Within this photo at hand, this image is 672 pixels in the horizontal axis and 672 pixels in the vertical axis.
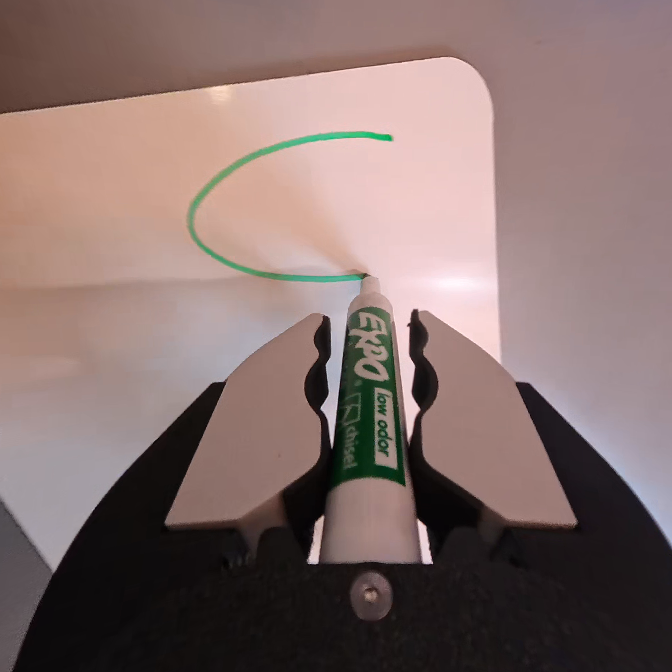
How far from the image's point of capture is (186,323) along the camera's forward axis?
15.4 centimetres

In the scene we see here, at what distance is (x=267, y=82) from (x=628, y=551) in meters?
0.16

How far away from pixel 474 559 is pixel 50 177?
0.17 metres

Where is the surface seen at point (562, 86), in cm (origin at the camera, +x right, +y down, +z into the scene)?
(9.7, -10.5, 14.6)

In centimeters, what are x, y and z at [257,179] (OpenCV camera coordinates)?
(-2.8, -5.9, 14.1)

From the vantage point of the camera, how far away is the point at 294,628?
47 millimetres

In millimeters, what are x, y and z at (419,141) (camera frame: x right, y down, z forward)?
(35, -78, 144)

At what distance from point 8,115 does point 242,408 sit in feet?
0.41

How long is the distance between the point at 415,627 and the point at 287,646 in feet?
0.05

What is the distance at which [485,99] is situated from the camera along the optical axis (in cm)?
14.2

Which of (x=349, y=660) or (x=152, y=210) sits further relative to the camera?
(x=152, y=210)

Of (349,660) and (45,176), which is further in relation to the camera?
(45,176)

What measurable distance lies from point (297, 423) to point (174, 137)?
11.2 centimetres

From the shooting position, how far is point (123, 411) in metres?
0.16

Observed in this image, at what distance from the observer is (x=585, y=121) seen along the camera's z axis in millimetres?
152

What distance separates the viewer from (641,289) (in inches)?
7.19

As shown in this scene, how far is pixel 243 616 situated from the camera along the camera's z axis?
0.05 metres

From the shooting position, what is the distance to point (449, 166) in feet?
0.49

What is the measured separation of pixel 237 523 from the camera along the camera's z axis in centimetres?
6.4

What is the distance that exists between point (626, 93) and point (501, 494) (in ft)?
0.62
